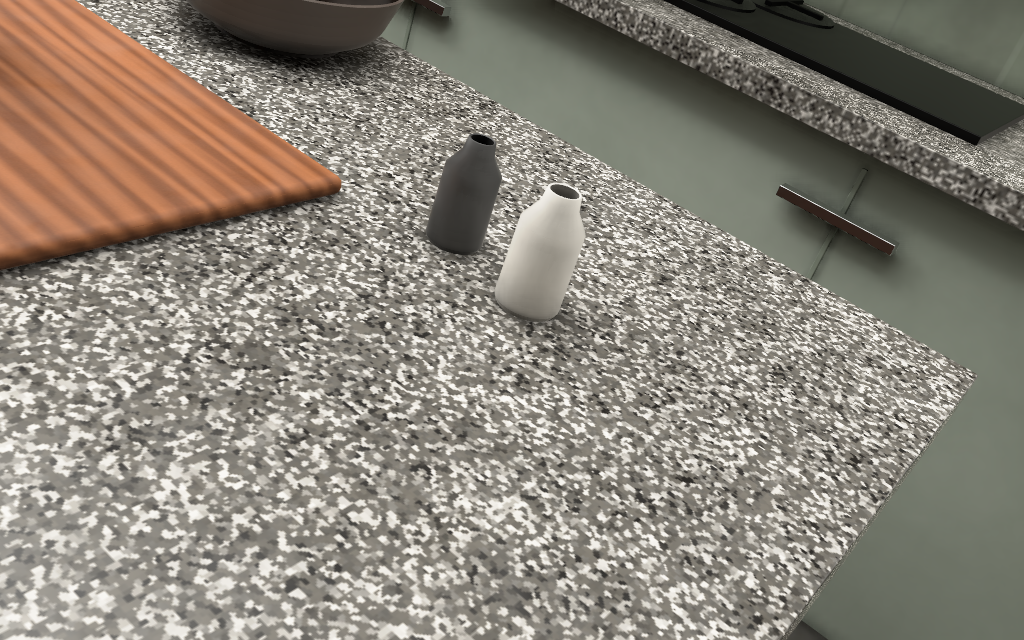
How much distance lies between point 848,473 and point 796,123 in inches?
42.62

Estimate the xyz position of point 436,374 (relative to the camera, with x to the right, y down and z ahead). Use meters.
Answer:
(-0.053, 0.038, 0.685)

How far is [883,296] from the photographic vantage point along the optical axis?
5.491ft

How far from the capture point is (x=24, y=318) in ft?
1.997

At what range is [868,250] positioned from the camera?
166.8 cm

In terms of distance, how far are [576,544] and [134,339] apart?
0.308m

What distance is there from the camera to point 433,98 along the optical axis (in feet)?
3.755

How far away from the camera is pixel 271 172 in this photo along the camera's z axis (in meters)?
0.829

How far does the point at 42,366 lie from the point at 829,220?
1366 mm

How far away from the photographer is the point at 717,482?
2.213ft

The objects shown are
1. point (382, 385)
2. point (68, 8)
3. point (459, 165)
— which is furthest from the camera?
point (68, 8)

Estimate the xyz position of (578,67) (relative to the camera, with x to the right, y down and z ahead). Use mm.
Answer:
(131, -496, 1913)

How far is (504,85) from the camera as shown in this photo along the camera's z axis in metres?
2.030

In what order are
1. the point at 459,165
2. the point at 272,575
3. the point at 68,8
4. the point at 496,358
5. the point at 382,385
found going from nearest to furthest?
the point at 272,575
the point at 382,385
the point at 496,358
the point at 459,165
the point at 68,8

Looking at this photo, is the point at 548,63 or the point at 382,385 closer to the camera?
the point at 382,385

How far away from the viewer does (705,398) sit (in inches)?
29.99

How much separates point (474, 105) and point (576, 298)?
0.418 metres

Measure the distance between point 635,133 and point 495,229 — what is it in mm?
1043

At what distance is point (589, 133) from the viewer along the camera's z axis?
76.30 inches

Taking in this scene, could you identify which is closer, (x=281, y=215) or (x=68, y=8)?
(x=281, y=215)

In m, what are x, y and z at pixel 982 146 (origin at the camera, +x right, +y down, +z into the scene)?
(0.781, -0.288, 1.615)

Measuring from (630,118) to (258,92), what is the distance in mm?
1005

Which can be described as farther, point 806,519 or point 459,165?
point 459,165
